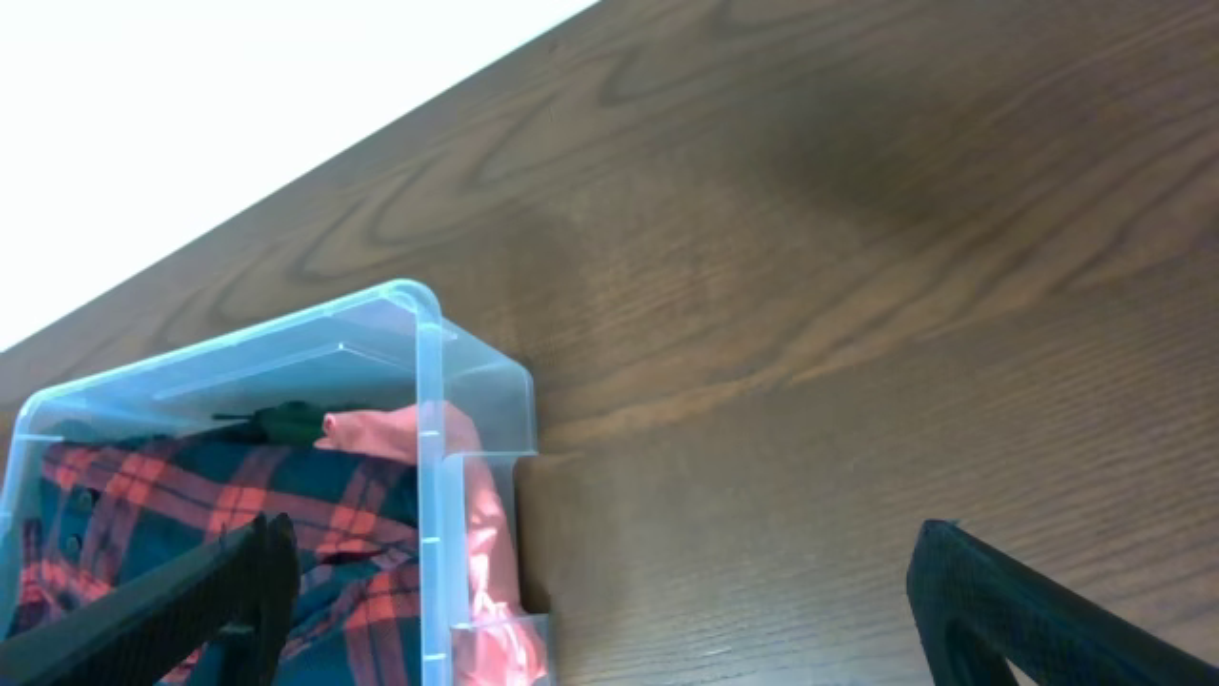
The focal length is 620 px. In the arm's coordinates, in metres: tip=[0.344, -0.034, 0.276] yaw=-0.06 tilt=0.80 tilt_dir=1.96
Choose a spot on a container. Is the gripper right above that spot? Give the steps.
Container: at (370, 349)
Where the gripper would land: (817, 530)
Gap right in the picture ≈ -0.265 m
Gap up in the picture ≈ 0.112 m
Picture right, in the arm's axes = (cos(yaw), sin(yaw)) = (cos(-0.06), sin(-0.06)) = (0.998, -0.060)
Picture up, in the arm's axes = (-sin(yaw), cos(yaw)) = (0.060, 0.998)
Move = gap right × picture right + gap up × picture up = -0.265 × (0.998, -0.060) + 0.112 × (0.060, 0.998) = (-0.258, 0.128) m
Target = tip + move = (0.344, -0.034) + (-0.258, 0.128) = (0.086, 0.094) m
Length of the move = √((-0.258)² + 0.128²) = 0.288 m
Lined up (within 0.02 m)? 0.288 ≥ 0.02, so no
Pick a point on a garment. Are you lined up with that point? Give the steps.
Garment: at (501, 650)
Where the gripper would land: (817, 530)
Gap right in the picture ≈ -0.176 m
Gap up in the picture ≈ -0.070 m
Picture right, in the arm's axes = (cos(yaw), sin(yaw)) = (cos(-0.06), sin(-0.06)) = (0.998, -0.060)
Picture up, in the arm's axes = (-sin(yaw), cos(yaw)) = (0.060, 0.998)
Move = gap right × picture right + gap up × picture up = -0.176 × (0.998, -0.060) + (-0.070) × (0.060, 0.998) = (-0.180, -0.059) m
Target = tip + move = (0.344, -0.034) + (-0.180, -0.059) = (0.164, -0.093) m
Length of the move = √((-0.180)² + (-0.059)²) = 0.189 m
Lined up (within 0.02 m)? 0.189 ≥ 0.02, so no
